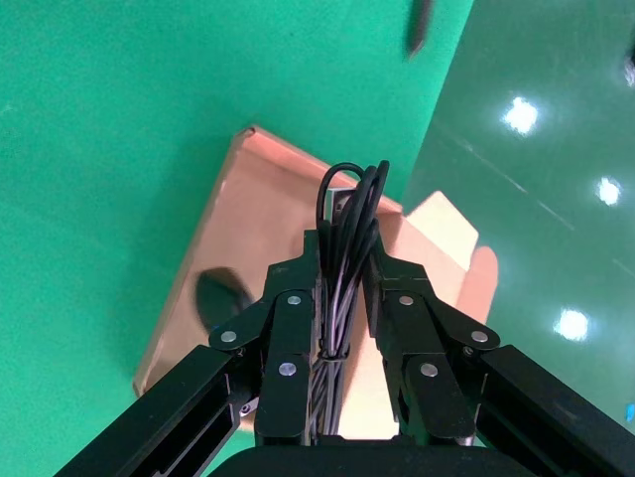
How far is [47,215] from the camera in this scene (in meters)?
0.322

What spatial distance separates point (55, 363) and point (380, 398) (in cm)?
31.1

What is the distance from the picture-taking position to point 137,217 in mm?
354

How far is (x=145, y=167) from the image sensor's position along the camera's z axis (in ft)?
1.173

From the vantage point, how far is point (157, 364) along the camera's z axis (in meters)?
0.358

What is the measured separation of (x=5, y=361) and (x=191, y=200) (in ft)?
0.595

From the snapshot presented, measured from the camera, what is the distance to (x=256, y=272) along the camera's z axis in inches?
15.92

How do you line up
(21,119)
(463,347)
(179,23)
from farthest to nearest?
(179,23), (21,119), (463,347)

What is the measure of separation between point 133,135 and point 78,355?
0.179 metres

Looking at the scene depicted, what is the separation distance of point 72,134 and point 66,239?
0.081 m

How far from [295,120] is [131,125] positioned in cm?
15.2

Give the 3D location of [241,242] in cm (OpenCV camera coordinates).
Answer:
(-7.0, 0.4, 39.8)

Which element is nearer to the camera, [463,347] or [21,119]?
[463,347]

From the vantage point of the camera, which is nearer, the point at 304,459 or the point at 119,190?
the point at 304,459

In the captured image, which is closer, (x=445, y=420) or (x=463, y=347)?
(x=445, y=420)

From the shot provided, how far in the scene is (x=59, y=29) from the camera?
328mm

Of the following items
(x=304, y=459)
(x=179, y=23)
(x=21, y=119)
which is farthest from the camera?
(x=179, y=23)

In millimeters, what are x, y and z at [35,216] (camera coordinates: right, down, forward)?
(-209, -16, 318)

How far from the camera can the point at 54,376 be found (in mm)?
323

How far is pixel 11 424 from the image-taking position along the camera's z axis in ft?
1.015

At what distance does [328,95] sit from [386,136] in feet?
0.271

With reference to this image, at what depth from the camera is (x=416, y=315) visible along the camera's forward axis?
10.6 centimetres

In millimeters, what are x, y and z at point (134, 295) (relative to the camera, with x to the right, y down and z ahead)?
(-150, 47, 352)
